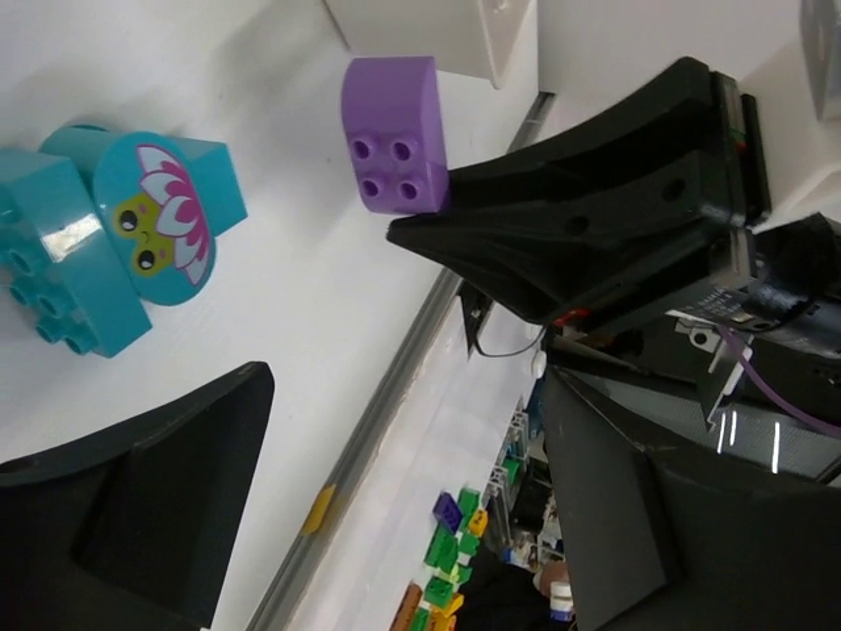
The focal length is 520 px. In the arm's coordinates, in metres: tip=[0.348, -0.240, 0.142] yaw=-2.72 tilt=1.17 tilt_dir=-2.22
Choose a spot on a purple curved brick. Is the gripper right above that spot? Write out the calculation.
Purple curved brick: at (389, 92)
Where the gripper would land: (164, 315)
Offset right in the picture: about 0.055 m
Offset up in the picture: about 0.075 m
Picture right, in the arm's axes = (cos(yaw), sin(yaw)) = (cos(-2.72), sin(-2.72)) = (-0.912, -0.409)
Picture up, in the arm's axes = (-sin(yaw), cos(yaw)) = (0.409, -0.912)
Move = offset right * picture right + offset up * picture up = 0.055 * (-0.912, -0.409) + 0.075 * (0.409, -0.912) = (-0.019, -0.091) m
New position = tip + move = (0.348, -0.240) + (-0.019, -0.091) = (0.329, -0.331) m
Length of the move = sqrt((-0.019)^2 + (-0.091)^2) = 0.093 m
Lined up (within 0.02 m)? 0.093 >= 0.02, so no
